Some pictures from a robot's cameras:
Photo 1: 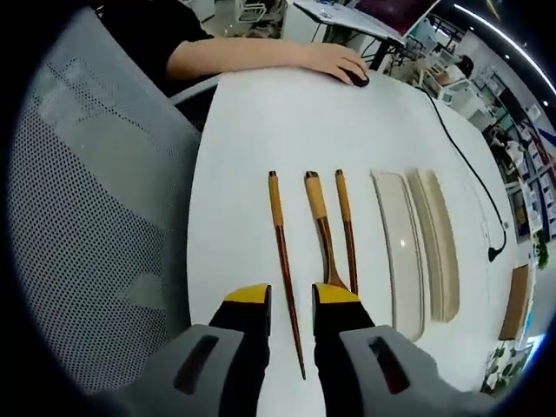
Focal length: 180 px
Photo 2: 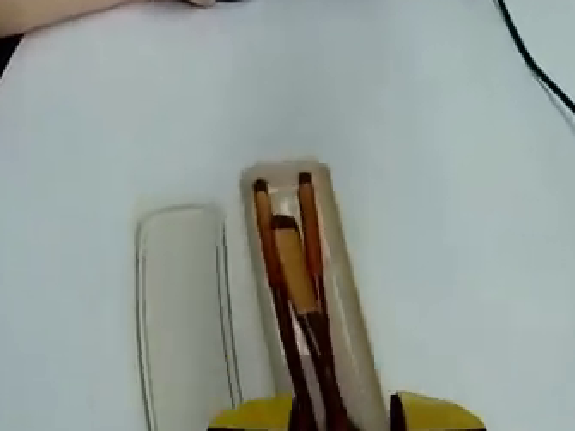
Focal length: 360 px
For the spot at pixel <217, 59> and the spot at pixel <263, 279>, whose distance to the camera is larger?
spot at pixel <217, 59>
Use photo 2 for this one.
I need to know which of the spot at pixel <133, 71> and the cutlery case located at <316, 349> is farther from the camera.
spot at pixel <133, 71>
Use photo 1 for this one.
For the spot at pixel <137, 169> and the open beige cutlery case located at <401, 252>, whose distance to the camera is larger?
open beige cutlery case located at <401, 252>
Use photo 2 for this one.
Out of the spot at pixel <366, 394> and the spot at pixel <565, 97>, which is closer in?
spot at pixel <366, 394>
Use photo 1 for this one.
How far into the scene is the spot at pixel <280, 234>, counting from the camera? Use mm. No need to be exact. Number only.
178
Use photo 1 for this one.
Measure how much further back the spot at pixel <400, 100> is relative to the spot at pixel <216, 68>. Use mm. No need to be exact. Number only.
70
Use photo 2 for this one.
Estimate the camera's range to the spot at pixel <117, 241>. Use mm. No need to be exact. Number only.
210
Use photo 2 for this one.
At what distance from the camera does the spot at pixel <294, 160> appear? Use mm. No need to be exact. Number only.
228
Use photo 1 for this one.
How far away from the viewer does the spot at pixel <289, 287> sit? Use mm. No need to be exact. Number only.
162
